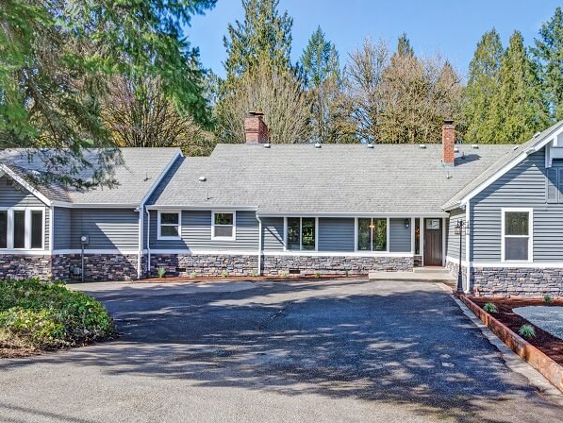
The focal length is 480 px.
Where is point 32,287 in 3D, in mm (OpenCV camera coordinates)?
(-4802, 1468, 9615)

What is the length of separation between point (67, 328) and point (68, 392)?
2553 mm

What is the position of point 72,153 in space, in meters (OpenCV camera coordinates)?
(-4.67, -1.30, 11.06)

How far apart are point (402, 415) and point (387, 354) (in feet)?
7.84

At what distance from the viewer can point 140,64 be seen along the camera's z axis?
7011 millimetres

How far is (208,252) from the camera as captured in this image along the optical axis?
1782cm

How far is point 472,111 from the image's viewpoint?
27996 millimetres

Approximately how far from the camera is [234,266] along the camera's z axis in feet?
58.3

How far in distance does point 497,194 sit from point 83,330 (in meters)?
11.1

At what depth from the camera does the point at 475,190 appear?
13.3 m

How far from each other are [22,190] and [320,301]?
9535mm

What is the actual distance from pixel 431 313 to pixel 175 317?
538 cm

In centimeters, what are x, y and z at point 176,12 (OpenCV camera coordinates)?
(-153, -292, 718)

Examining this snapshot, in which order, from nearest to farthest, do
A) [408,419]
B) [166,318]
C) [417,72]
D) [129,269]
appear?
[408,419] → [166,318] → [129,269] → [417,72]

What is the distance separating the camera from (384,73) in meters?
29.4

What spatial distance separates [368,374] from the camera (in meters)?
6.03

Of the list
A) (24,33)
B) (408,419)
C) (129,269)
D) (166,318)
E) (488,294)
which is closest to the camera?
(408,419)

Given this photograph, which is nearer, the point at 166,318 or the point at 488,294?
the point at 166,318

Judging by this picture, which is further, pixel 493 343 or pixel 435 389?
pixel 493 343

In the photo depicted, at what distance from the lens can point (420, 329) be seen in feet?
28.5

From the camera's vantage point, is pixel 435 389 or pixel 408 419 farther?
pixel 435 389

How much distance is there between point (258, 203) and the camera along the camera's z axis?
17715 millimetres

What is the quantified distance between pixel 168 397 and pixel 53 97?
7.38 metres
